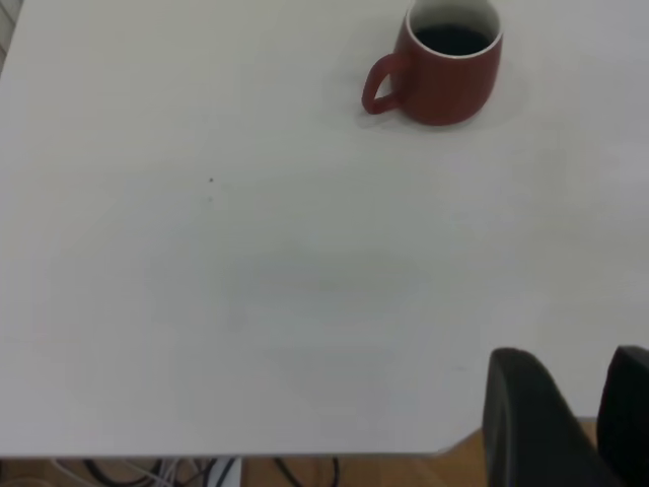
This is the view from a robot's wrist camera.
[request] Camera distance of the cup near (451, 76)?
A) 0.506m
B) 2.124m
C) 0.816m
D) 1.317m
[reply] A) 0.506m
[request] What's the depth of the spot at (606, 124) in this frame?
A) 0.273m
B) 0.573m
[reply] B) 0.573m
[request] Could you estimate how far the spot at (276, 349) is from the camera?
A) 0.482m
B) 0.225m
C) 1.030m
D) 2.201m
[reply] A) 0.482m
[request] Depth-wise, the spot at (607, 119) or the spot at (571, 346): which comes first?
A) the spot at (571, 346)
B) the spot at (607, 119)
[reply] A) the spot at (571, 346)
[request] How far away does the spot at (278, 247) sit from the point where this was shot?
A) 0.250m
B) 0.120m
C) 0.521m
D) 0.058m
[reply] C) 0.521m
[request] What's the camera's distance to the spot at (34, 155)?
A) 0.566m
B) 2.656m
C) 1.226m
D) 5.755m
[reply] A) 0.566m
